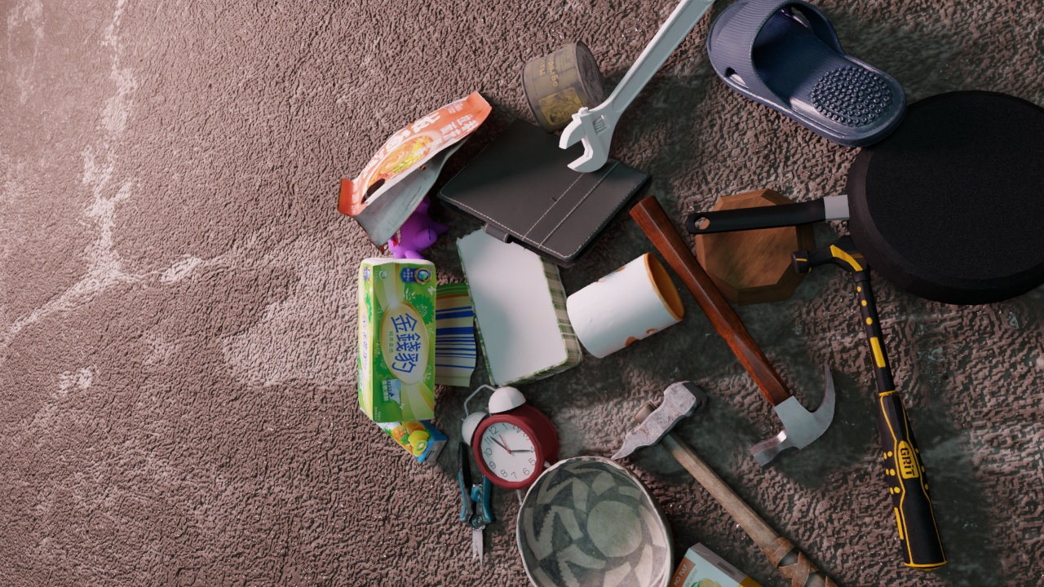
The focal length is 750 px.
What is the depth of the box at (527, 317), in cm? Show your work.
Edges: (480, 229), (520, 384)
Actual span ~ 19.6 cm
Span in the image = sqrt((520 - 480)**2 + (384 - 229)**2) = 160 px
Depth = focal length * actual span / span in the image = 750 * 19.6 / 160 = 91.9 cm
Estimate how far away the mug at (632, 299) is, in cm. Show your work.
Edges: (574, 333), (673, 283)
Actual span ~ 12.3 cm
Span in the image = sqrt((673 - 574)**2 + (333 - 283)**2) = 111 px
Depth = focal length * actual span / span in the image = 750 * 12.3 / 111 = 83.1 cm
